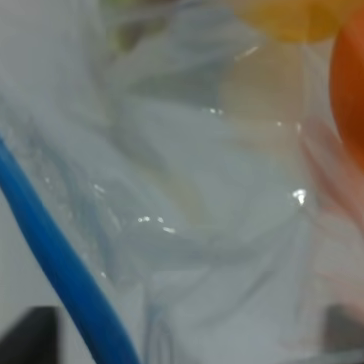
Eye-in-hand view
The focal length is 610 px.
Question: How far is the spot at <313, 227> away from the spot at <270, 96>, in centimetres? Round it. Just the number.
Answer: 7

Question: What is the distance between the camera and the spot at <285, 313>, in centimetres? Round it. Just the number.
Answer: 26

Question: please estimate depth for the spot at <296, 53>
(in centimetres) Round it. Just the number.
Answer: 30

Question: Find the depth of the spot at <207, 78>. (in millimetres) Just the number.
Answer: 329

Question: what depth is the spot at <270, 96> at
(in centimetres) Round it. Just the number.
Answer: 30

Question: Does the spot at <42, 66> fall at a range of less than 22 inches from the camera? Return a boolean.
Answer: True

